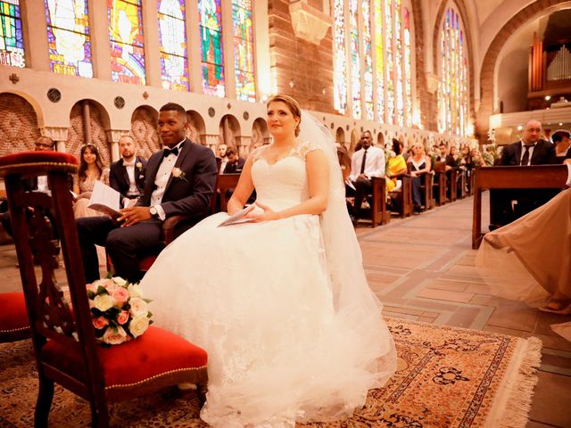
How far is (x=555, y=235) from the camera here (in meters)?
2.86

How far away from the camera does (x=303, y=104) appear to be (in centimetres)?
1091

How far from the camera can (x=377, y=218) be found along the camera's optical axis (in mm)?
7180

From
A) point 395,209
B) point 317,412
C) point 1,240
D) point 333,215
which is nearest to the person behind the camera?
point 317,412

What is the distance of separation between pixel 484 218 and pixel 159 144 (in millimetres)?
5950

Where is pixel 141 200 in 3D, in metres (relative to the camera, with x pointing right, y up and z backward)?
(-1.11, 0.11, -3.37)

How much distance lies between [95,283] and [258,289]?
669mm

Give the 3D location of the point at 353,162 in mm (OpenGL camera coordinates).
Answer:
(1177, 885, -7520)

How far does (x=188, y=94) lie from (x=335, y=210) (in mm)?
6439

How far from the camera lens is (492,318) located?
2900 mm

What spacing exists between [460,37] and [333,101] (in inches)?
576

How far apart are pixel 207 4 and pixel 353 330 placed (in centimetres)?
836

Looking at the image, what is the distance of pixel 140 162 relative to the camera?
4316 millimetres

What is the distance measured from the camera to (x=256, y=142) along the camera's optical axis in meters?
9.99

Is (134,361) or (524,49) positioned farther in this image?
(524,49)

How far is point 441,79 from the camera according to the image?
19875 mm

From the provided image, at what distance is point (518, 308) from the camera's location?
10.0 feet

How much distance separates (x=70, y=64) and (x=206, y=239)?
589 centimetres

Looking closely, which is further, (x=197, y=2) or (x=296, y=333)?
(x=197, y=2)

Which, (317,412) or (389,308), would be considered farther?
(389,308)

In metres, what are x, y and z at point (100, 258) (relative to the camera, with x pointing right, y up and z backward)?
(-2.16, -0.51, -5.08)

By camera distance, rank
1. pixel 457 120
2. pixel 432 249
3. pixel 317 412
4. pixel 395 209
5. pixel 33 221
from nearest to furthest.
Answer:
pixel 33 221 → pixel 317 412 → pixel 432 249 → pixel 395 209 → pixel 457 120

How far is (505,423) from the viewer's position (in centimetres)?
171
